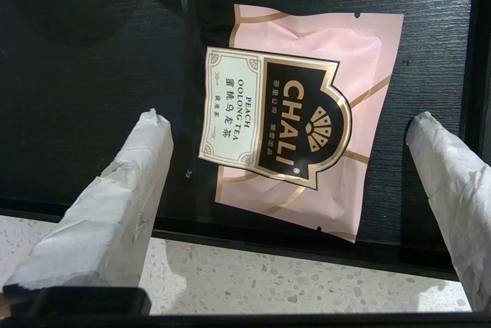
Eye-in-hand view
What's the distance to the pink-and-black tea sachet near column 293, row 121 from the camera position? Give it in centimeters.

The depth is 12.9 cm.

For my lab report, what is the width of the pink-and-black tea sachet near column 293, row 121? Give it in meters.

About 0.087 m across.

